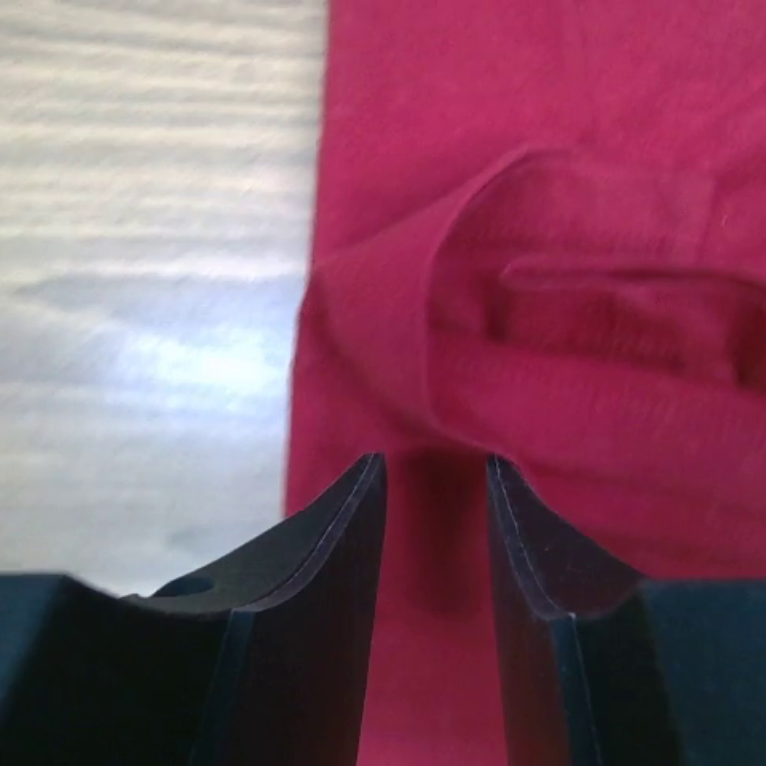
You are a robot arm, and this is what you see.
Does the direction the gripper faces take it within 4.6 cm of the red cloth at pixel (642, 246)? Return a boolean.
false

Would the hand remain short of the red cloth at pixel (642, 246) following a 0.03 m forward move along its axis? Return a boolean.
true

